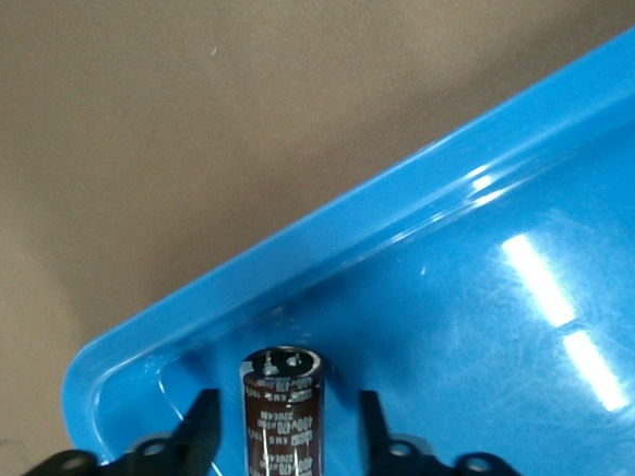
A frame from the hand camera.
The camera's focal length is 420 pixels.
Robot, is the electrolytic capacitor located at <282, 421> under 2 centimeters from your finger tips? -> no
